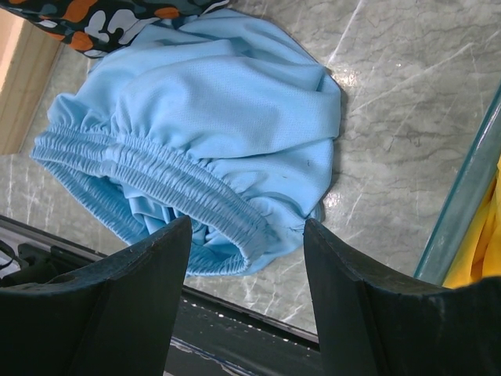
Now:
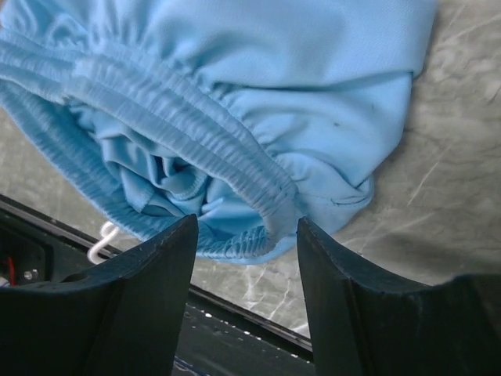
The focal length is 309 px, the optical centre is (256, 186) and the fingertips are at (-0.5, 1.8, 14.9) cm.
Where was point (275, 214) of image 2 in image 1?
[248, 244]
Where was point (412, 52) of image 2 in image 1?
[327, 126]
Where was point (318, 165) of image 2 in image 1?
[277, 205]
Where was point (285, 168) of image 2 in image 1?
[256, 208]
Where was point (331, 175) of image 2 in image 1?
[286, 210]
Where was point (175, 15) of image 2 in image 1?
[167, 122]
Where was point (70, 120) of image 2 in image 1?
[102, 179]
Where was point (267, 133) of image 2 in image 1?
[240, 186]
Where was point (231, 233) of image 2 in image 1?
[229, 254]
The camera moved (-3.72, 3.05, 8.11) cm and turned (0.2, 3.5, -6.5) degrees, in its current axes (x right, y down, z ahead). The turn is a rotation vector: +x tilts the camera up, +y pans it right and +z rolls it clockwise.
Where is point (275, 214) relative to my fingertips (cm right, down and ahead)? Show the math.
Same point in image 1: (248, 244)
Lens distortion: small
With the camera's turn undone = (248, 244) rotated by (-0.2, -3.5, 6.5) degrees = (222, 243)
Parallax in x = 222 - 275 = -53 px
Pixels from centre = 222 - 256 = -34 px
Depth = (focal length * move right - pixels from centre * move ahead) / parallax = (309 * (-3.72) - (-34) * 8.11) / (-53) = (-1149.48 - (-275.74)) / (-53) = -873.74 / (-53) = 16.5 cm
Right of the camera = (x - centre x) * depth / focal length = (275 - 256) * 16.5 / 309 = 1.0 cm
Down from the camera = (y - centre y) * depth / focal length = (214 - 186) * 16.5 / 309 = 1.5 cm
Offset = (right, down, depth) - fingertips = (1.0, 1.5, 16.5) - (-0.5, 1.8, 14.9) = (1.5, -0.3, 1.6) cm
Would closing now pinch that exact spot? maybe
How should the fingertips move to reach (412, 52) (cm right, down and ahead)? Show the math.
Same point in image 1: (327, 126)
Lens distortion: small
With the camera's turn undone = (327, 126) rotated by (-0.2, -3.5, 6.5) degrees = (314, 135)
Parallax in x = 314 - 412 = -98 px
Pixels from centre = 314 - 256 = 58 px
Depth = (focal length * move right - pixels from centre * move ahead) / parallax = (309 * (-3.72) - 58 * 8.11) / (-98) = (-1149.48 - 470.38) / (-98) = -1619.86 / (-98) = 16.5 cm
Right of the camera ~ 8.5 cm
Down from the camera ~ -7.2 cm
Offset = (right, down, depth) - fingertips = (8.5, -7.2, 16.5) - (-0.5, 1.8, 14.9) = (9.0, -9.0, 1.6) cm
Would closing now pinch that exact spot? no
